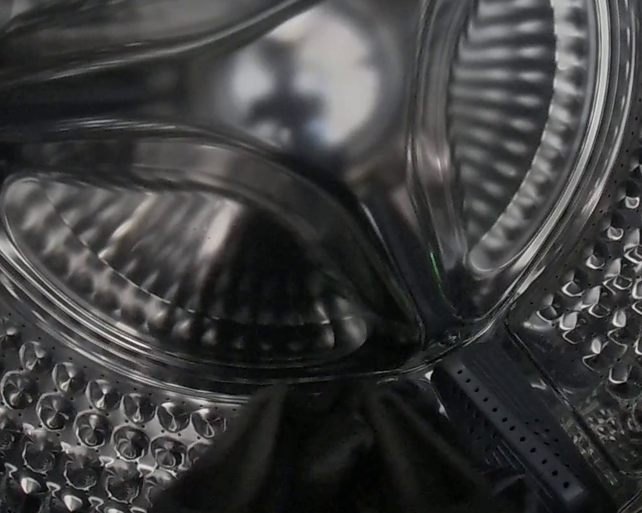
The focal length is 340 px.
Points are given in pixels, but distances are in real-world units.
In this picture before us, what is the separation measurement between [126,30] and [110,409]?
0.242m

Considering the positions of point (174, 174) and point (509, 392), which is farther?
point (509, 392)

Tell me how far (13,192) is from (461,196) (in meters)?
0.298

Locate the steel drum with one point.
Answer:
[302, 76]

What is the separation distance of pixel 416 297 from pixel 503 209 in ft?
0.326

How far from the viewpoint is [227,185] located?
189 millimetres

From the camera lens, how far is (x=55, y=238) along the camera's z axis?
0.182 meters

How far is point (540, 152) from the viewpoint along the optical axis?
231 millimetres

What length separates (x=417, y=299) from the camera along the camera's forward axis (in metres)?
0.258

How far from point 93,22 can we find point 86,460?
0.254 meters

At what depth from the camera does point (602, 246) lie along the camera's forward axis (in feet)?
0.752

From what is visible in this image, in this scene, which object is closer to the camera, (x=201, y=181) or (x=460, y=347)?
(x=201, y=181)

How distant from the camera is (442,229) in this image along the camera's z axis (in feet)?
0.740

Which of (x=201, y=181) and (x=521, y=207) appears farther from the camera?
(x=521, y=207)

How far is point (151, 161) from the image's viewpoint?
17.0 cm

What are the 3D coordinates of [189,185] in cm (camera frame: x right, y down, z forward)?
(-7.7, -4.0, 18.6)

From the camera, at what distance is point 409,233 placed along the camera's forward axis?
8.63 inches

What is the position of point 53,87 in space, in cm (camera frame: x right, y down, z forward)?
(-14.5, -8.6, 13.6)
